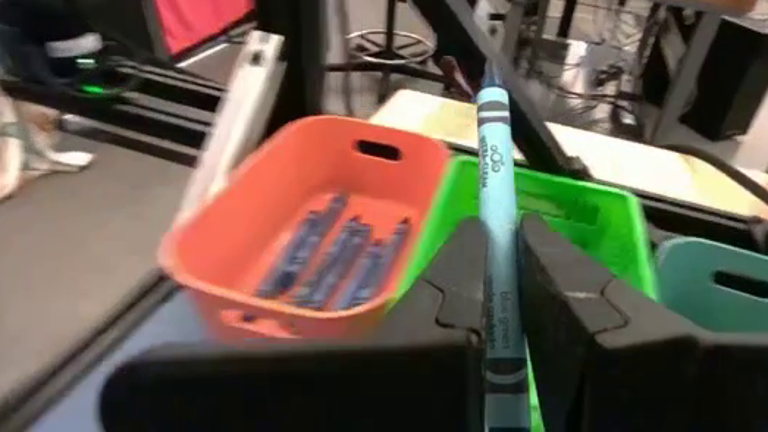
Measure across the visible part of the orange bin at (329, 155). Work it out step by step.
True span ≈ 16.2 cm
Edges: (215, 334), (421, 135)
Apparent span = √((421 - 215)² + (334 - 135)²) = 286 px
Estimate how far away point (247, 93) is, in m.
0.29
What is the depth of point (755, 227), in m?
0.33
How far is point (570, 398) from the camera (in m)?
0.07
